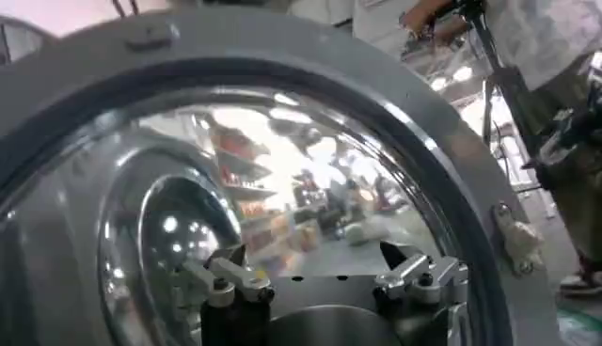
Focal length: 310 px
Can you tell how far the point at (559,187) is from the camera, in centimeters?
106.2
